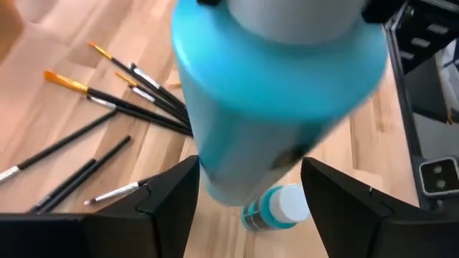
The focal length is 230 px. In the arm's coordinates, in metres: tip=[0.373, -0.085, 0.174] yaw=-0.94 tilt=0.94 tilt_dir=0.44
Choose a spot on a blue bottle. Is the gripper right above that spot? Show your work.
Blue bottle: pixel (271, 90)
Where the gripper would land: (252, 171)
Offset right in the picture ≈ -0.018 m (as if seen from straight overhead; perspective puts the point's pixel right of the landing spot)
Offset up in the picture ≈ -0.011 m (as if seen from straight overhead; perspective puts the point's pixel above the landing spot)
Picture right, in the arm's axes = (cos(yaw), sin(yaw)) = (cos(-0.94), sin(-0.94)) = (0.590, -0.808)
Picture up, in the arm's axes = (-sin(yaw), cos(yaw)) = (0.808, 0.590)
Move = offset right · picture right + offset up · picture up = -0.018 · (0.590, -0.808) + (-0.011) · (0.808, 0.590) = (-0.020, 0.008) m
New position = tip + move = (0.373, -0.085) + (-0.020, 0.008) = (0.353, -0.077) m
Distance to move = √((-0.020)² + 0.008²) = 0.022 m
Lined up (within 0.02 m)? 0.022 ≥ 0.02, so no
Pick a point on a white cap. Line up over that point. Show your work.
White cap: pixel (289, 208)
Where the gripper would land: (252, 171)
Offset right in the picture ≈ 0.047 m
Offset up in the picture ≈ -0.001 m
Picture right, in the arm's axes = (cos(yaw), sin(yaw)) = (cos(-0.94), sin(-0.94)) = (0.590, -0.808)
Picture up, in the arm's axes = (-sin(yaw), cos(yaw)) = (0.808, 0.590)
Move = offset right · picture right + offset up · picture up = 0.047 · (0.590, -0.808) + (-0.001) · (0.808, 0.590) = (0.027, -0.039) m
New position = tip + move = (0.373, -0.085) + (0.027, -0.039) = (0.400, -0.124) m
Distance to move = √(0.027² + (-0.039)²) = 0.047 m
Lined up before moving (within 0.02 m)? 0.047 ≥ 0.02, so no
